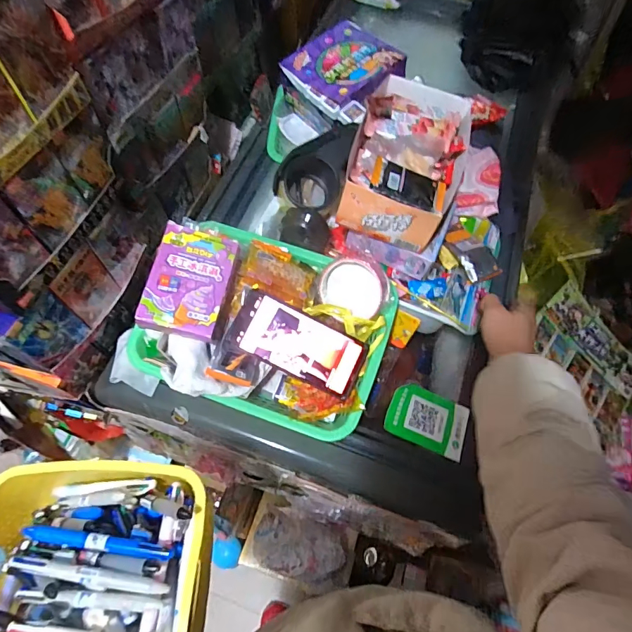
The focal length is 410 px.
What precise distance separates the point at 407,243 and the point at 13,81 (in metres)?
0.439

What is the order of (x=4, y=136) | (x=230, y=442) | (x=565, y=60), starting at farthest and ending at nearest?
(x=565, y=60) → (x=230, y=442) → (x=4, y=136)

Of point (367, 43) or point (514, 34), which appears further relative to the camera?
point (514, 34)

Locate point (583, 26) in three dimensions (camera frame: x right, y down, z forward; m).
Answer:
(0.634, -0.686, 0.980)

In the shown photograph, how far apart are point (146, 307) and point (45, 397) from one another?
0.351m

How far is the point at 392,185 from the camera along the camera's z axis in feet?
1.602

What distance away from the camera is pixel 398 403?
59.2 cm

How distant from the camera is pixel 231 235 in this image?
22.35 inches

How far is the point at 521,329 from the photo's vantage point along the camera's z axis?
103.3 centimetres

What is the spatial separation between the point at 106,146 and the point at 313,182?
0.294 m

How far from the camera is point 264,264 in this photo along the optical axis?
52.3 cm

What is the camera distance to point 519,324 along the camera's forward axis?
40.78 inches

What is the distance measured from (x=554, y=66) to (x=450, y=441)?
96.8 centimetres

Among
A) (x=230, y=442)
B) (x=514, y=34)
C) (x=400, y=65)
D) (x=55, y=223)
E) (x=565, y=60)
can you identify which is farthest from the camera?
(x=565, y=60)

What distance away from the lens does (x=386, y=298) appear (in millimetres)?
532

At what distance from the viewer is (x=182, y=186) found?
2.293 ft

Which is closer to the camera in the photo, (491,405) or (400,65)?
(491,405)

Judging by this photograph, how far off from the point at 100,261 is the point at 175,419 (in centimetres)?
23.5

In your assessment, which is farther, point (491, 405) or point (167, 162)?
point (167, 162)

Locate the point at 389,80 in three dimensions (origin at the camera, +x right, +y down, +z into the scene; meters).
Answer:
(0.106, -0.340, 0.598)

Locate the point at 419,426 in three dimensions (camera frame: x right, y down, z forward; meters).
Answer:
(0.147, 0.157, 0.586)

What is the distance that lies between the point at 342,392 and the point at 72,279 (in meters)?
0.363

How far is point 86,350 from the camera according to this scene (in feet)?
1.950
